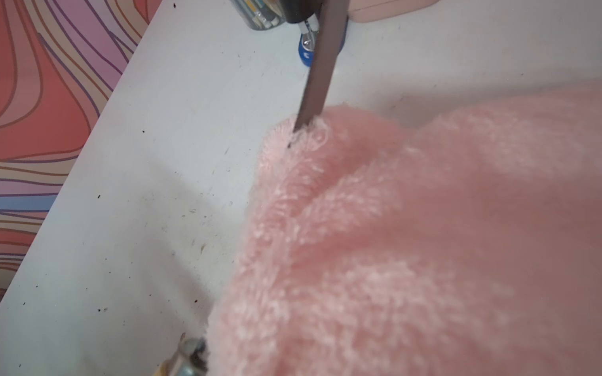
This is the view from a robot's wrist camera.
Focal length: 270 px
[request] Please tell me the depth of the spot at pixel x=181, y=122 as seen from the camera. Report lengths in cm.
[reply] Roughly 27.2 cm from the viewpoint.
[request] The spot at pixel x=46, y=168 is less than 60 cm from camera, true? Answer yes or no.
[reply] Yes
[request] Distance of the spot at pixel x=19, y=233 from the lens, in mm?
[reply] Somewhere near 405 mm.
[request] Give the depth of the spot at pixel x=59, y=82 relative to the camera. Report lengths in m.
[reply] Looks like 0.377 m.
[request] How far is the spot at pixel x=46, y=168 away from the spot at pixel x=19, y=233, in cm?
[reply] Close to 11.0 cm.
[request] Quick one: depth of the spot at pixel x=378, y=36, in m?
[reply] Close to 0.191 m.
